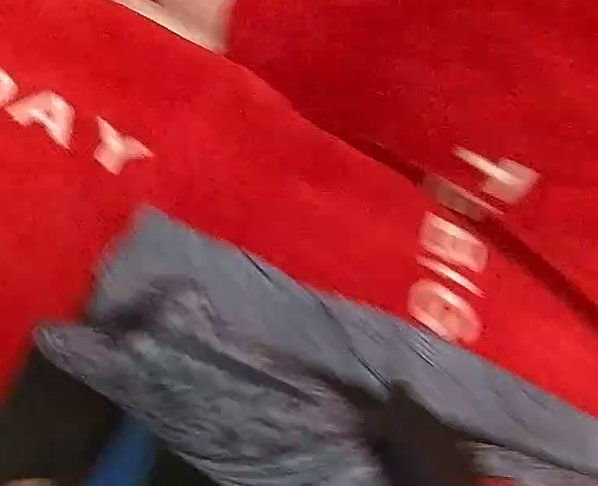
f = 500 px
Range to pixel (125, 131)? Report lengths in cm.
about 24.6 cm
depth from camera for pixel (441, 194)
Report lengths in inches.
about 11.7 in
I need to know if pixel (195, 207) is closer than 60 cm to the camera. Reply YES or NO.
YES
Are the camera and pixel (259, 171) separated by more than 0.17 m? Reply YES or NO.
YES
